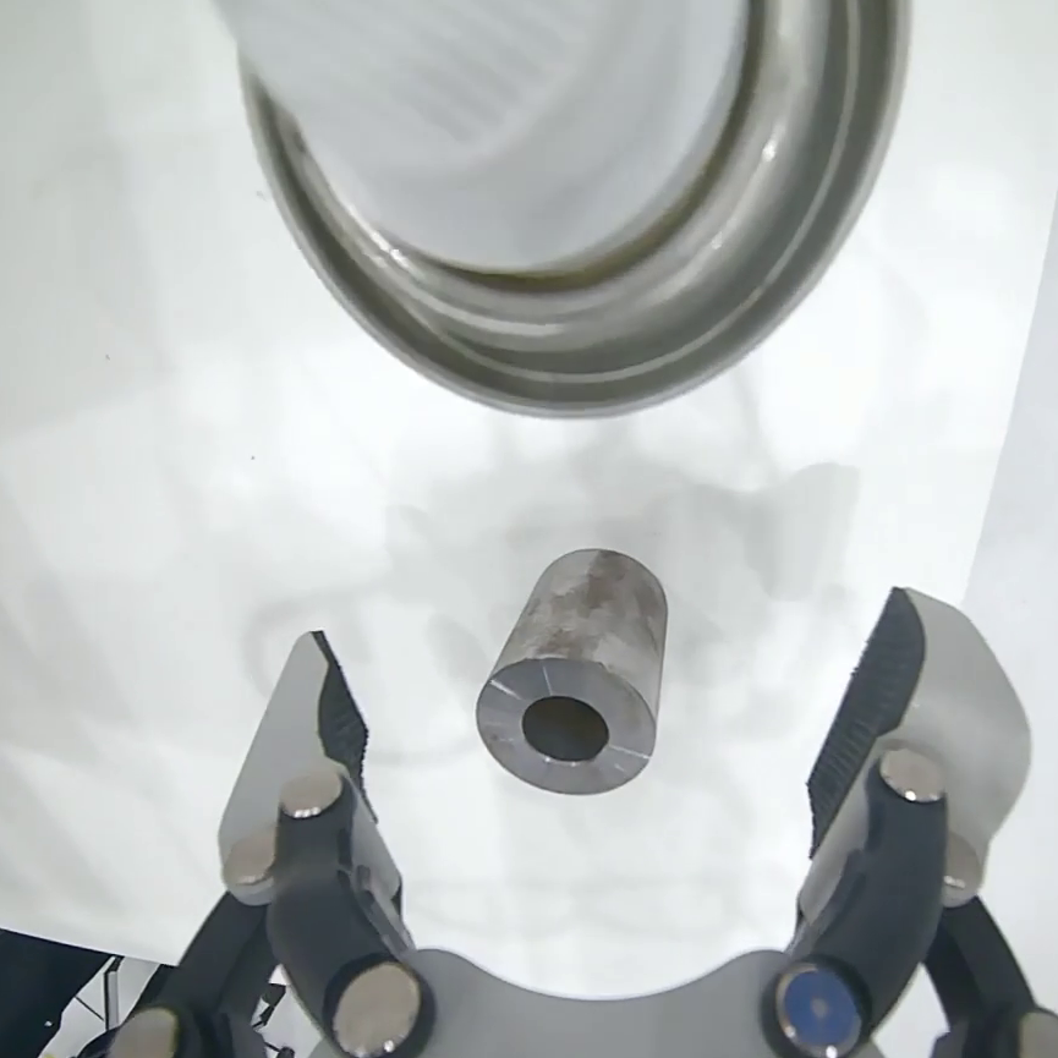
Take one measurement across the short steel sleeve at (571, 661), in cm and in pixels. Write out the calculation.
True span ≈ 5.8 cm
Edges: (559, 792), (583, 550)
Span in pixels = √((583 - 559)² + (792 - 550)²) = 243 px
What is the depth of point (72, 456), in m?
0.170
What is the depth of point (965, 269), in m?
0.114
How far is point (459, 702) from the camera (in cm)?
19.4
